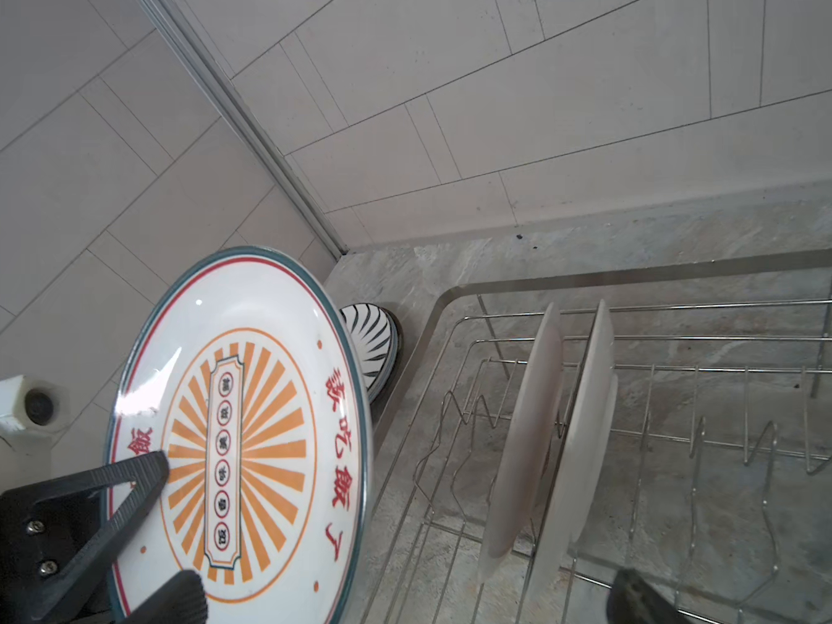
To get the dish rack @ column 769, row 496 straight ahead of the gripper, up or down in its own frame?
down
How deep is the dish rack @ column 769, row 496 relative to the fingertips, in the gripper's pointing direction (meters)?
0.151
